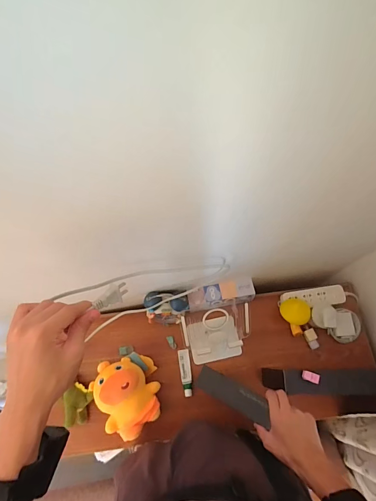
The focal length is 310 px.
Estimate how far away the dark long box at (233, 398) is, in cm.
68.5
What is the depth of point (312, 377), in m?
0.597
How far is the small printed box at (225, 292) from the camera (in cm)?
83.9
